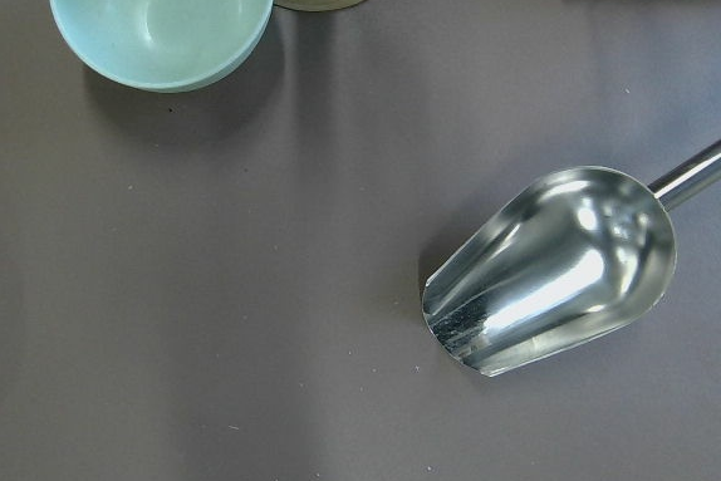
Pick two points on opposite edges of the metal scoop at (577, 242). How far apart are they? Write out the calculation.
Actual span ≈ 9.9 cm
Edges: (549, 175), (615, 331)
Span in the image = √((615 - 549)² + (331 - 175)²) = 169 px
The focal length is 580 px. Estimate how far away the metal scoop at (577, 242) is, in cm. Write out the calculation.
Depth = focal length · actual span / span in the image = 580 · 9.9 / 169 = 34.0 cm
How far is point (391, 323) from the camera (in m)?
0.376
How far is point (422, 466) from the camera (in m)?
0.369
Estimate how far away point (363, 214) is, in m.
0.381
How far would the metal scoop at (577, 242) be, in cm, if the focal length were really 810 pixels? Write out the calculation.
Depth = focal length · actual span / span in the image = 810 · 9.9 / 169 = 47.4 cm
